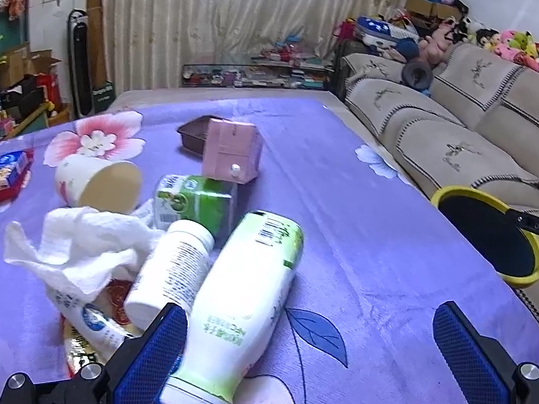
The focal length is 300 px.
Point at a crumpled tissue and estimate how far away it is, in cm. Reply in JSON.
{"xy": [81, 244], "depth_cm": 16.5}
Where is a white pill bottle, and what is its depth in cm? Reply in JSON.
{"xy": [171, 272], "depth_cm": 18.3}
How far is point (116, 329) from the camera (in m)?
0.153
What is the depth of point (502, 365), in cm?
6.9
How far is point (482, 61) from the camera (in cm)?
158.1
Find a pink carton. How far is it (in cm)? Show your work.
Pixel: (230, 150)
Opposite edges: (227, 181), (237, 121)
Size in pixels = √((237 − 227)² + (181 − 121)²) = 61 px
Physical size ≈ 5.0 cm
Distance = focal length × physical size ÷ size in pixels = 300 × 5.0 ÷ 61 = 24.6 cm
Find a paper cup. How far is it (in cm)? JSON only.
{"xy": [99, 187], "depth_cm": 22.7}
